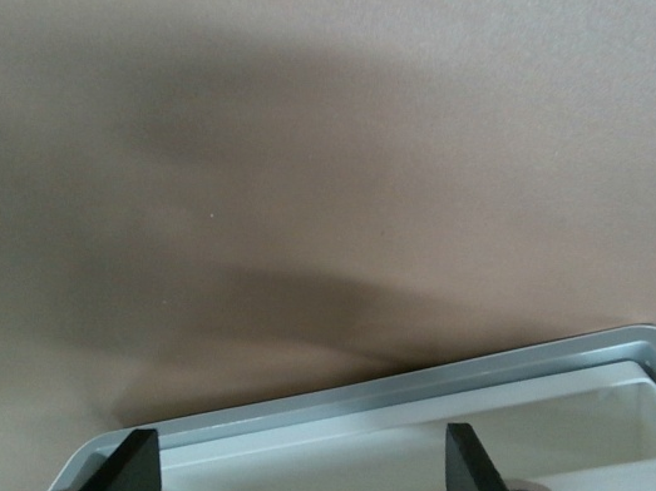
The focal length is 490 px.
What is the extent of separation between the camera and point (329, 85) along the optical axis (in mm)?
169

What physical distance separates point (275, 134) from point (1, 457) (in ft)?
0.812

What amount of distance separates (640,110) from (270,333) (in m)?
0.167

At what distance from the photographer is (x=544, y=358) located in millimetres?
198

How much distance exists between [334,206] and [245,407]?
10.8 cm

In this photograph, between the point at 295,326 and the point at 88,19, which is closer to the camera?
the point at 88,19

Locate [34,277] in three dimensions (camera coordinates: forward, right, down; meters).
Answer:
(0.215, -0.130, 0.014)

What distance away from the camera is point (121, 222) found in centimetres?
20.0

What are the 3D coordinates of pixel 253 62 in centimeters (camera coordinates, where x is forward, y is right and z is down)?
(16.8, -2.5, -6.3)

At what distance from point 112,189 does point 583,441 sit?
21.7 centimetres

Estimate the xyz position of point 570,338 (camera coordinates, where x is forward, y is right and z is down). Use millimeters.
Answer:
(205, 104, 40)

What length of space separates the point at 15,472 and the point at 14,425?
1.58 inches

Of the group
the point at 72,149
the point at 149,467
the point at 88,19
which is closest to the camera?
the point at 149,467

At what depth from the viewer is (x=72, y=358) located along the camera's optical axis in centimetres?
23.5

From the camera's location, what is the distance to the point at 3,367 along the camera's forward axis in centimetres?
24.1

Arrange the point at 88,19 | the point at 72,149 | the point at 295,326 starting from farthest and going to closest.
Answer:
the point at 295,326, the point at 72,149, the point at 88,19

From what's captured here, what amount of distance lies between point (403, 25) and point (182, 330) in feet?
0.512

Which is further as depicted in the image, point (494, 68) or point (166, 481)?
point (166, 481)

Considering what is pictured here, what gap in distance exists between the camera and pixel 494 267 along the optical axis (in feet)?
0.639

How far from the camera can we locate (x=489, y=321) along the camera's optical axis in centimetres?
20.6

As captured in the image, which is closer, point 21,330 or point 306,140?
point 306,140

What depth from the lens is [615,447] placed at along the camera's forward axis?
0.195 metres

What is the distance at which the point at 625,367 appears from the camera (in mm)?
189
